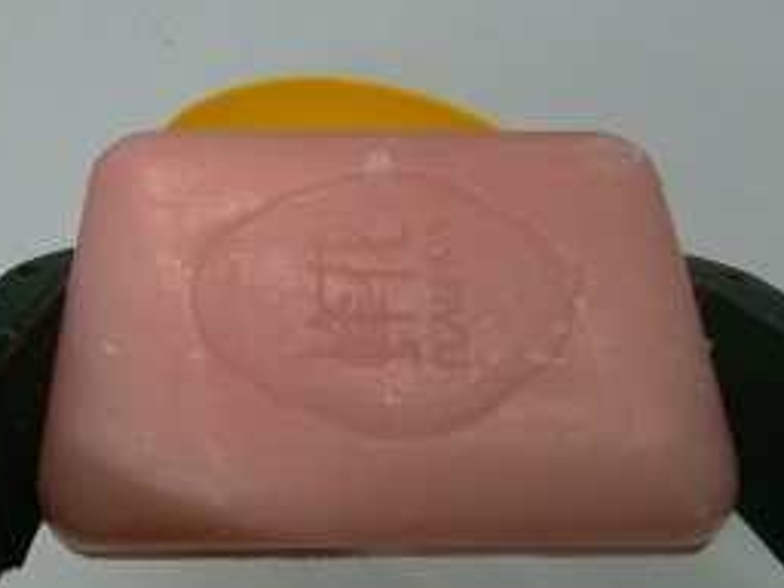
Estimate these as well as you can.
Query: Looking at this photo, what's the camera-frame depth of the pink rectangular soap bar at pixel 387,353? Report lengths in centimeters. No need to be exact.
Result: 7 centimeters.
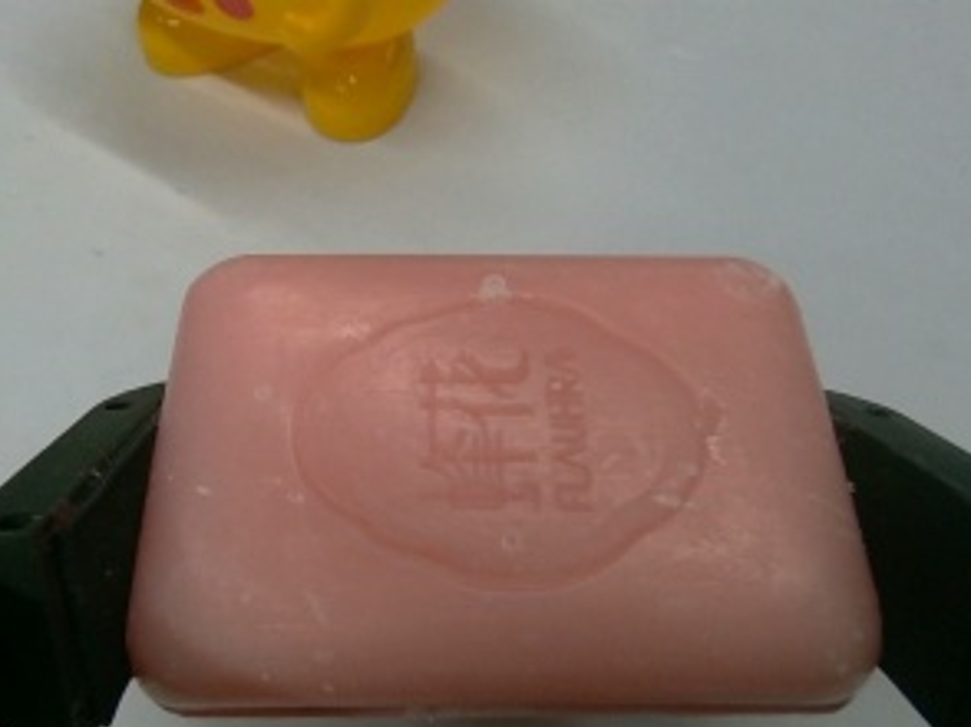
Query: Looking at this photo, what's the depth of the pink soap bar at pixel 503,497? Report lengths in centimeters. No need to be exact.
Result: 7 centimeters.
